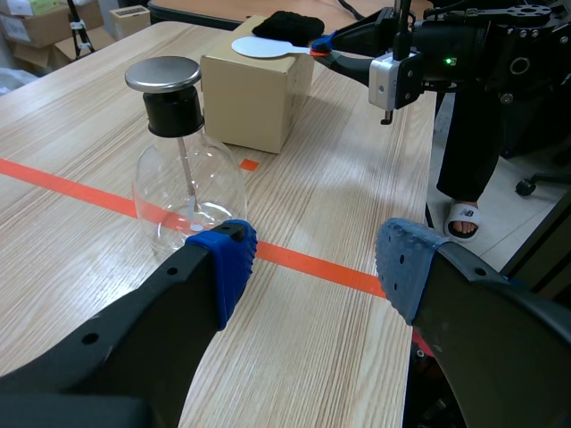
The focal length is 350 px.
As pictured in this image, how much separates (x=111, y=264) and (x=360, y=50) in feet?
1.046

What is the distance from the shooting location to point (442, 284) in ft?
0.336

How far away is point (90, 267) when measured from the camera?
0.299 metres

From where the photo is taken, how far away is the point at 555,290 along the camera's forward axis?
0.216m

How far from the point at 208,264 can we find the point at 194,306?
1.3 centimetres

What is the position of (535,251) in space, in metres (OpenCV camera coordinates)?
(0.171, 0.022, 0.240)

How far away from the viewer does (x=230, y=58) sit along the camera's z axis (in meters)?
0.370

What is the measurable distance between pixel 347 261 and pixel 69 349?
10.79 inches

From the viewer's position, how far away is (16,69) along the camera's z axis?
1809 mm

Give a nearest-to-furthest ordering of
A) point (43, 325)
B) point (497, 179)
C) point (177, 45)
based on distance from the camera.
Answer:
point (43, 325) < point (177, 45) < point (497, 179)

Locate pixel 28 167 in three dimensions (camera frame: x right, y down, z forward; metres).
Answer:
(-0.287, -0.059, 0.382)

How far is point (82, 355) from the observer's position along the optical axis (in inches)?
2.66

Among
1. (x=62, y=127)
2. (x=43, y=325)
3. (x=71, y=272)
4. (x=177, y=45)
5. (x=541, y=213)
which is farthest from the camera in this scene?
(x=541, y=213)

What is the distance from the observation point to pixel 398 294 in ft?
0.417

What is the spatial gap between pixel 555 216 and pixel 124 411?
270 mm

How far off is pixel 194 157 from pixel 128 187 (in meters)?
0.145

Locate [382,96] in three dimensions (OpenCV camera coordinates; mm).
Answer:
(81, -107, 302)

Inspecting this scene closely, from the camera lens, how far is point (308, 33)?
406mm

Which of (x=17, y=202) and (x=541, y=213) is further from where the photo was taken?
(x=541, y=213)

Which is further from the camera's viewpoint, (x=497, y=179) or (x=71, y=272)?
(x=497, y=179)

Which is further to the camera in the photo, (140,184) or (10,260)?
(10,260)

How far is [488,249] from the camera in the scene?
1.433 meters

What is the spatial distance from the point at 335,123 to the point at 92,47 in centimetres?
177.7
